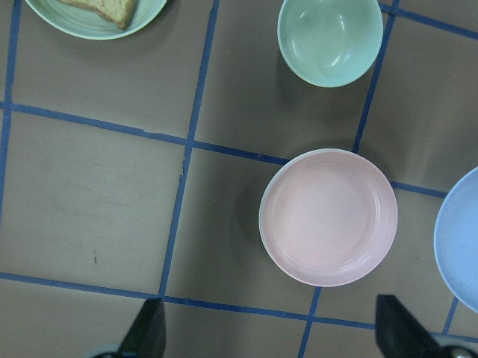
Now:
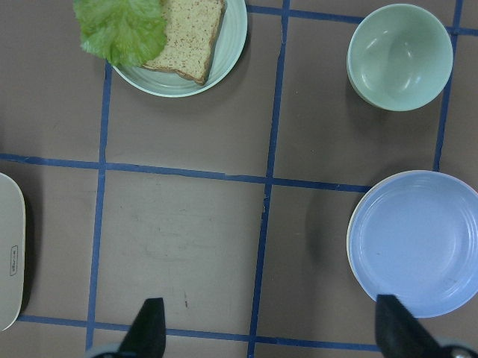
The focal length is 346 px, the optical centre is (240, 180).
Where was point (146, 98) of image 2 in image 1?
[61, 37]
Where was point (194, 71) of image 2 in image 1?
[114, 13]
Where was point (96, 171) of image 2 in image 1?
[1, 111]
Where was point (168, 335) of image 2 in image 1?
[75, 290]
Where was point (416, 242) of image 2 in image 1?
[327, 217]
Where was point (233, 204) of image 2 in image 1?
[150, 163]
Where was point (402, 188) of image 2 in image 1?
[319, 164]
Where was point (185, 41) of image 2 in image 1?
out of view
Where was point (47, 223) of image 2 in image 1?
out of view
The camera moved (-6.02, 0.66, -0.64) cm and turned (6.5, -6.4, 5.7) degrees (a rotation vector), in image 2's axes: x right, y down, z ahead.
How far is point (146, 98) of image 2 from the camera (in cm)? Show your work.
Match in image 1: (61, 37)
Lens distortion: small
Corrected for the turn = (61, 37) rotated by (-6.5, 6.4, -5.7) degrees = (103, 102)
Parallax in x = 103 − 146 = -43 px
Pixels from centre = 103 − 240 = -137 px
Depth = (focal length × move right − pixels from centre × move ahead) / parallax = (346 × (-6.02) − (-137) × (-0.64)) / (-43) = (-2082.92 − 87.68) / (-43) = -2170.6 / (-43) = 50.5 cm
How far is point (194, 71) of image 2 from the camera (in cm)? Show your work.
Match in image 1: (114, 13)
Lens distortion: small
Corrected for the turn = (114, 13) rotated by (-6.5, 6.4, -5.7) degrees = (148, 74)
Parallax in x = 148 − 194 = -46 px
Pixels from centre = 148 − 240 = -92 px
Depth = (focal length × move right − pixels from centre × move ahead) / parallax = (346 × (-6.02) − (-92) × (-0.64)) / (-46) = (-2082.92 − 58.88) / (-46) = -2141.8 / (-46) = 46.6 cm
